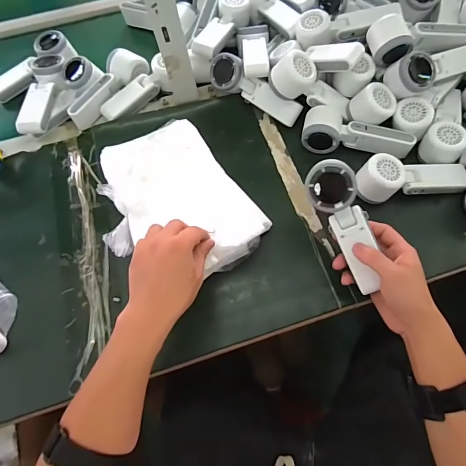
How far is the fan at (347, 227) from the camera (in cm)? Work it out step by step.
Opposite edges: (323, 159), (368, 295)
Physical size ~ 16.8 cm
Size in the image = sqrt((368 - 323)**2 + (295 - 159)**2) = 143 px
Focal length ~ 360 px
Distance = focal length * physical size / size in the image = 360 * 16.8 / 143 = 42.3 cm
